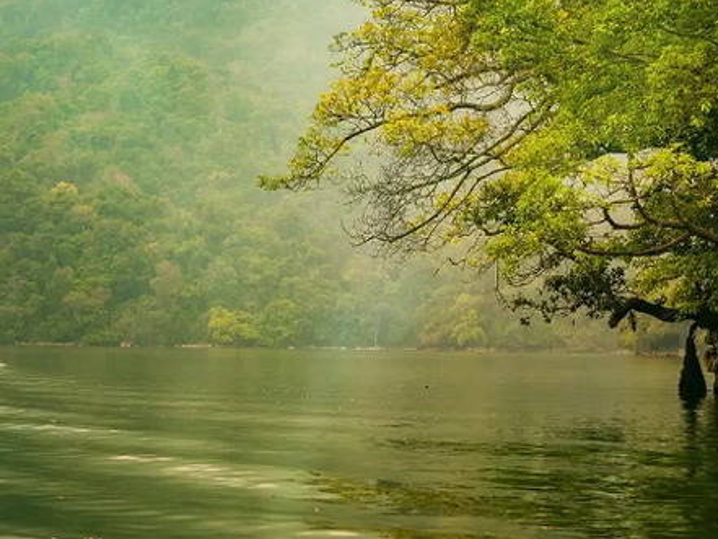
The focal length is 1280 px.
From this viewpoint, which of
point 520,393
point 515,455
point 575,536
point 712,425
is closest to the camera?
point 575,536

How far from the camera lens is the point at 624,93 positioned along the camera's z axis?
34.9 meters

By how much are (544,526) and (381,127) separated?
26.5 m

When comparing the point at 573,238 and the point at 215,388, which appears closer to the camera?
the point at 573,238

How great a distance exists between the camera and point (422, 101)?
44.8 meters

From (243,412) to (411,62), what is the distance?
13.9 m

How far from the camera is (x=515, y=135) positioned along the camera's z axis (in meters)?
44.7

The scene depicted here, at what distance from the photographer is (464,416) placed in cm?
4502

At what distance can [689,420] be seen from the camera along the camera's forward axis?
40262mm

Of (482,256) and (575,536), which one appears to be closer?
(575,536)

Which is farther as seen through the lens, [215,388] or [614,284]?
[215,388]

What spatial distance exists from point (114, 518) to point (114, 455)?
985 centimetres

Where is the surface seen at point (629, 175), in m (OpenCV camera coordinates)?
(6.93, -2.42, 32.61)

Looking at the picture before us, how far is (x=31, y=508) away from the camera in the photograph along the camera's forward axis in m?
20.1

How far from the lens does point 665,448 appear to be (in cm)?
3091

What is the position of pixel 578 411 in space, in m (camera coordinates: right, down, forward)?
(8.22, 5.29, 47.74)

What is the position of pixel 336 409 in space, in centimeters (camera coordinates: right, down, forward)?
(-86, 528, 4833)

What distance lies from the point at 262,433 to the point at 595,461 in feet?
35.6

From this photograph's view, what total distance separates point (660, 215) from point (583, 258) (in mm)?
5490

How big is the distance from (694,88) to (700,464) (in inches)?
429

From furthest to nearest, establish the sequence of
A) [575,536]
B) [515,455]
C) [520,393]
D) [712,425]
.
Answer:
[520,393] → [712,425] → [515,455] → [575,536]

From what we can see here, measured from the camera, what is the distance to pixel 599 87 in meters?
35.8

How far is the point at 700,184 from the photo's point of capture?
120ft
